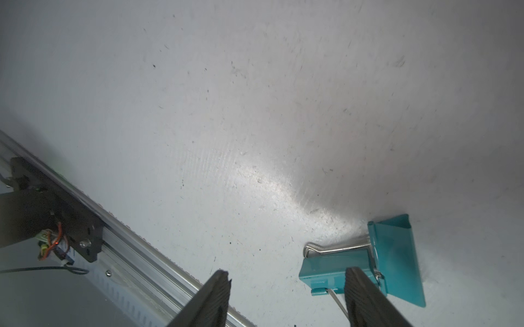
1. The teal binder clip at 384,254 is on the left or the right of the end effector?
Right.
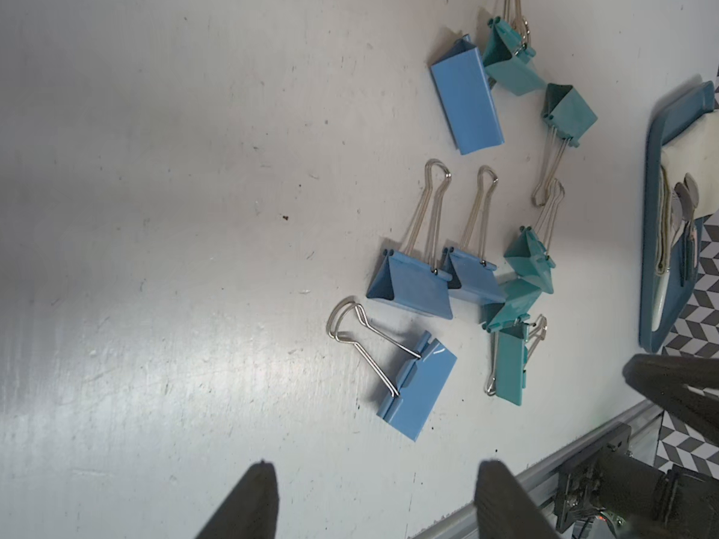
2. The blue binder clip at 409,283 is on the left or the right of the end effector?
Right.
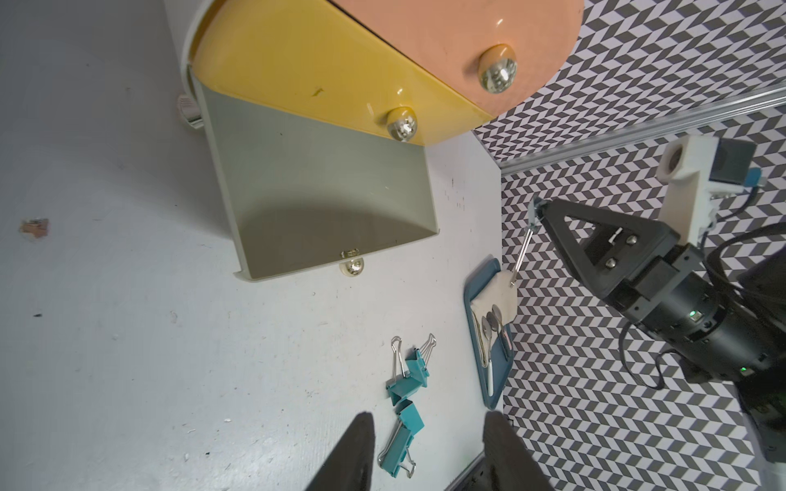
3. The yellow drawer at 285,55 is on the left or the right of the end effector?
Left.
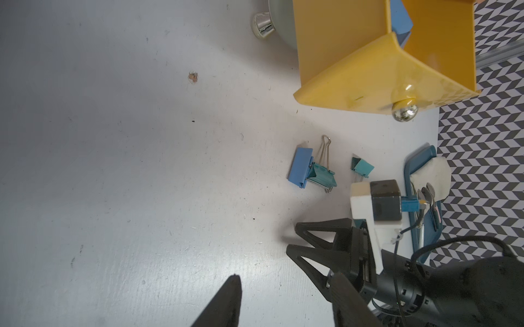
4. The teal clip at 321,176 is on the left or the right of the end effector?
Right.
